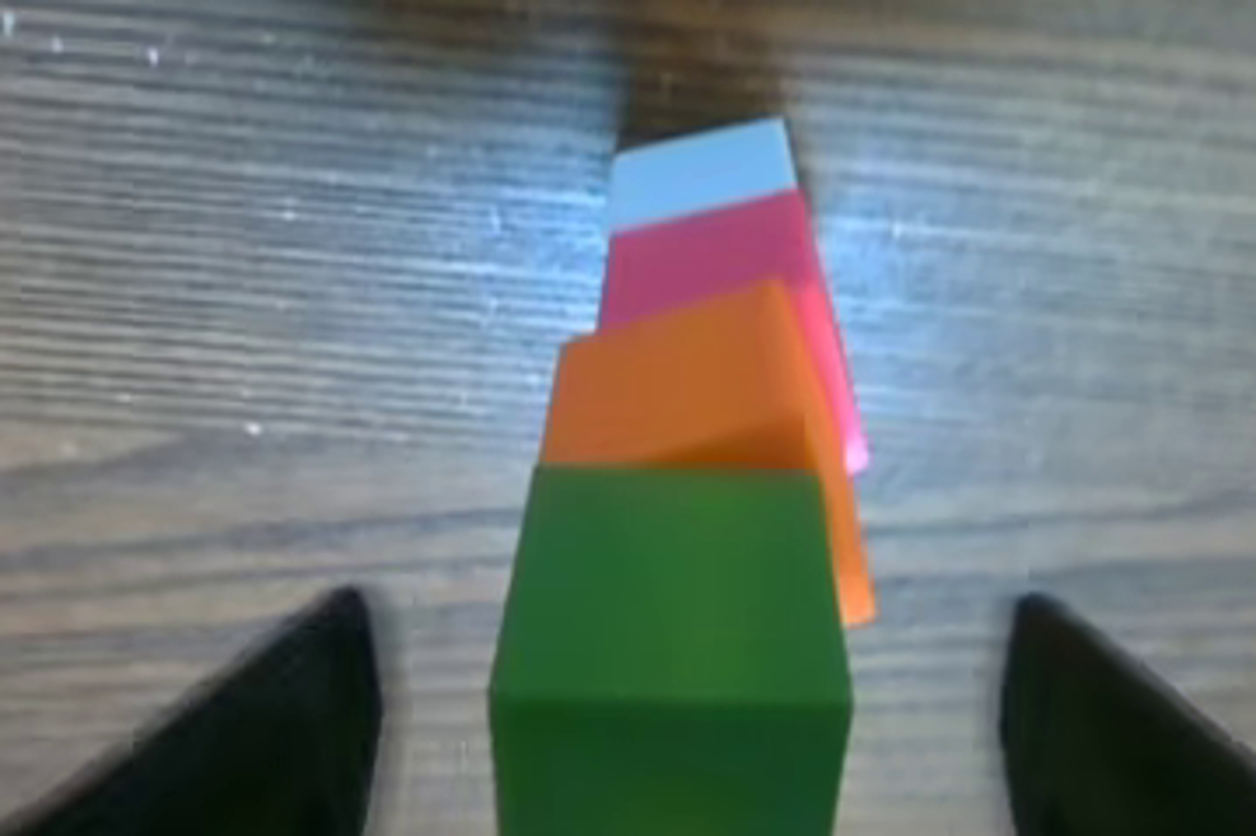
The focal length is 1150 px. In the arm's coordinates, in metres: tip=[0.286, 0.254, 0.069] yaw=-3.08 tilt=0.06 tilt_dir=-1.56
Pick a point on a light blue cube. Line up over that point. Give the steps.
Light blue cube: at (701, 176)
Spot straight below the gripper: (691, 615)
Offset right in the picture ≈ 0.001 m
Offset up in the picture ≈ 0.014 m
Picture right, in the arm's axes = (cos(yaw), sin(yaw)) = (cos(-3.08), sin(-3.08)) = (-0.998, -0.062)
Picture up, in the arm's axes = (-sin(yaw), cos(yaw)) = (0.062, -0.998)
Move = offset right * picture right + offset up * picture up = 0.001 * (-0.998, -0.062) + 0.014 * (0.062, -0.998) = (0.000, -0.014) m
Target = tip + move = (0.286, 0.254) + (0.000, -0.014) = (0.286, 0.240) m
Distance to move = sqrt(0.000^2 + (-0.014)^2) = 0.014 m
Already lined up (within 0.02 m)? 0.014 < 0.02, so yes
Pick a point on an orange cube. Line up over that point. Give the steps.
Orange cube: at (687, 400)
Spot straight below the gripper: (691, 615)
Offset right in the picture ≈ 0.000 m
Offset up in the picture ≈ 0.011 m
Picture right, in the arm's axes = (cos(yaw), sin(yaw)) = (cos(-3.08), sin(-3.08)) = (-0.998, -0.062)
Picture up, in the arm's axes = (-sin(yaw), cos(yaw)) = (0.062, -0.998)
Move = offset right * picture right + offset up * picture up = 0.000 * (-0.998, -0.062) + 0.011 * (0.062, -0.998) = (0.001, -0.011) m
Target = tip + move = (0.286, 0.254) + (0.001, -0.011) = (0.287, 0.243) m
Distance to move = sqrt(0.001^2 + (-0.011)^2) = 0.011 m
Already lined up (within 0.02 m)? 0.011 < 0.02, so yes
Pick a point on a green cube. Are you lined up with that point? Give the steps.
Green cube: at (666, 652)
Spot straight below the gripper: (691, 615)
Offset right in the picture ≈ -0.001 m
Offset up in the picture ≈ 0.010 m, after correcting for the viewing angle (in raw pixels, the point is below the landing spot)
Picture right, in the arm's axes = (cos(yaw), sin(yaw)) = (cos(-3.08), sin(-3.08)) = (-0.998, -0.062)
Picture up, in the arm's axes = (-sin(yaw), cos(yaw)) = (0.062, -0.998)
Move = offset right * picture right + offset up * picture up = -0.001 * (-0.998, -0.062) + 0.010 * (0.062, -0.998) = (0.002, -0.010) m
Target = tip + move = (0.286, 0.254) + (0.002, -0.010) = (0.288, 0.244) m
Distance to move = sqrt(0.002^2 + (-0.010)^2) = 0.010 m
Lined up (within 0.02 m)? 0.010 < 0.02, so yes
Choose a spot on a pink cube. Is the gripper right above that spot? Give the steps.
Pink cube: at (711, 260)
Spot straight below the gripper: (691, 615)
Offset right in the picture ≈ 0.002 m
Offset up in the picture ≈ 0.012 m
Picture right, in the arm's axes = (cos(yaw), sin(yaw)) = (cos(-3.08), sin(-3.08)) = (-0.998, -0.062)
Picture up, in the arm's axes = (-sin(yaw), cos(yaw)) = (0.062, -0.998)
Move = offset right * picture right + offset up * picture up = 0.002 * (-0.998, -0.062) + 0.012 * (0.062, -0.998) = (-0.001, -0.012) m
Target = tip + move = (0.286, 0.254) + (-0.001, -0.012) = (0.285, 0.242) m
Distance to move = sqrt((-0.001)^2 + (-0.012)^2) = 0.012 m
Lined up (within 0.02 m)? 0.012 < 0.02, so yes
